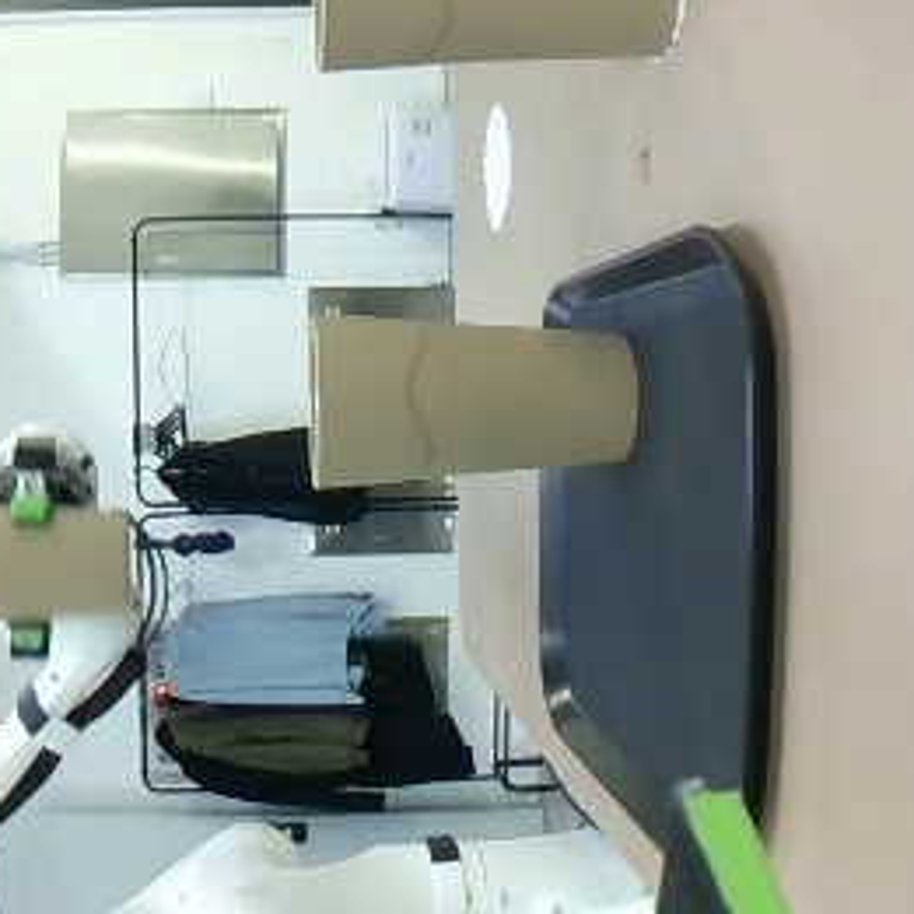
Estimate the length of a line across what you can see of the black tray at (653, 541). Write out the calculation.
Actual span ≈ 26.2 cm
Opposite edges: (658, 246), (658, 838)
Apparent span = 838 - 246 = 592 px
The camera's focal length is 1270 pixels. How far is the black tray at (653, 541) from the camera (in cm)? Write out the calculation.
Distance = focal length · actual span / apparent span = 1270 · 26.2 / 592 = 56.2 cm
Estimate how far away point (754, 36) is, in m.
0.437
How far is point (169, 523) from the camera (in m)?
4.279
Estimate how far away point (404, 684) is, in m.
4.112
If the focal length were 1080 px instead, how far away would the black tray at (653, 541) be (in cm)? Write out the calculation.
Distance = focal length · actual span / apparent span = 1080 · 26.2 / 592 = 47.8 cm
